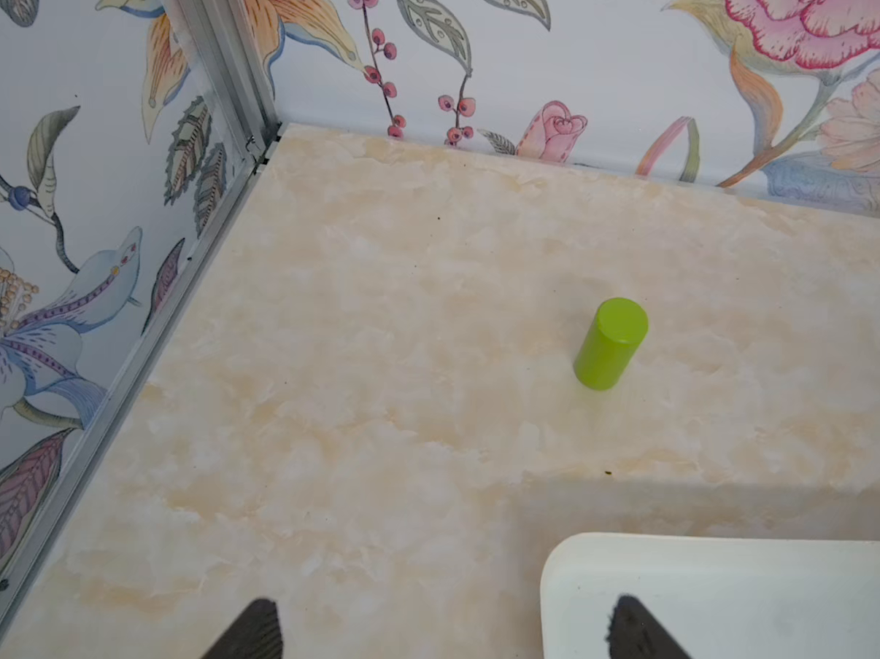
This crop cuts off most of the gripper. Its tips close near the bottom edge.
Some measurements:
[INFO] the small green cylinder at (609, 342) offset from gripper (L/R): Right by 90 millimeters.
[INFO] forward distance from the fingertips along the gripper's pointing direction to the small green cylinder at (609, 342): 184 millimeters.
